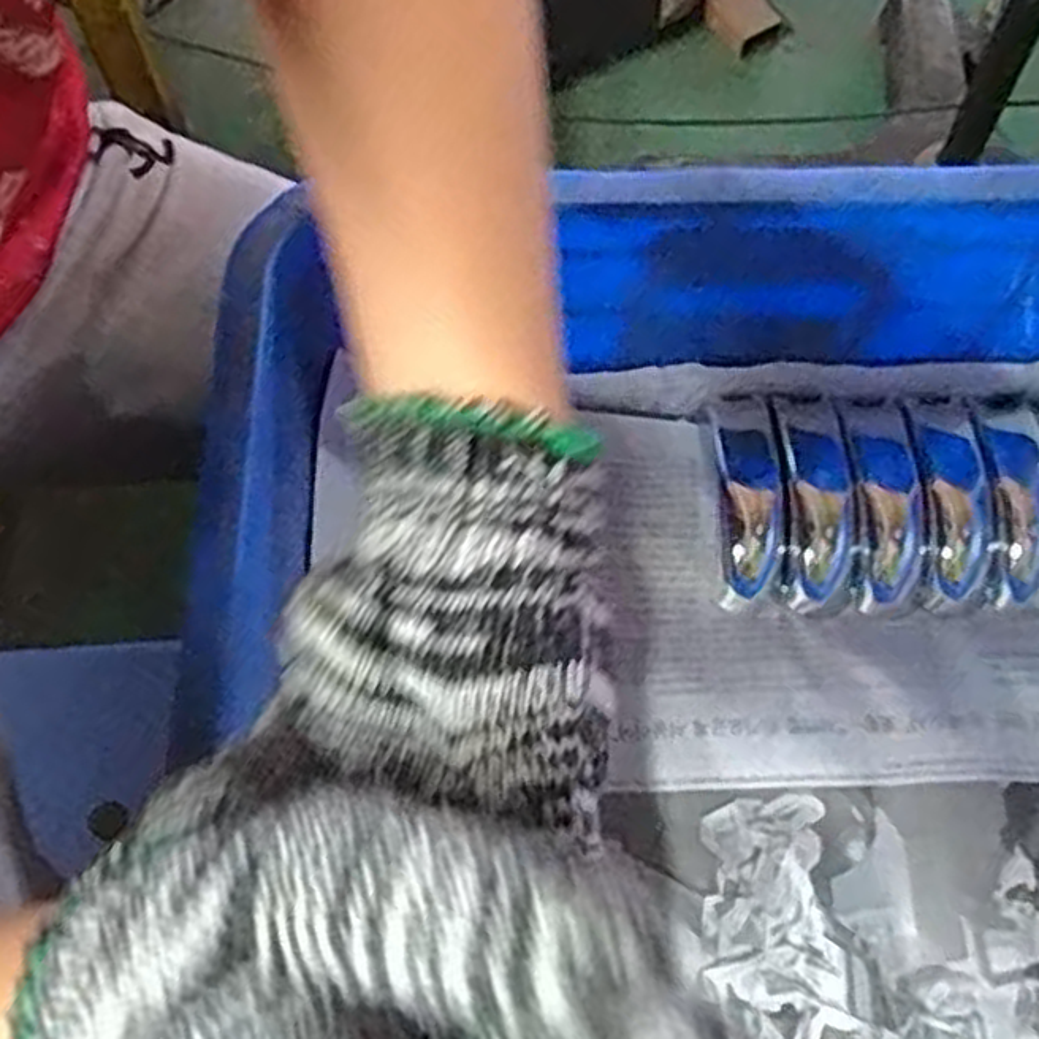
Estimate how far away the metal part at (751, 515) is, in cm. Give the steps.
Edges: (741, 399), (757, 602)
True size: about 10.0 cm
Apparent size = sqrt((757 - 741)^2 + (602 - 399)^2) = 204 px
Focal length: about 1060 px
Distance = focal length * true size / apparent size = 1060 * 10.0 / 204 = 52.0 cm
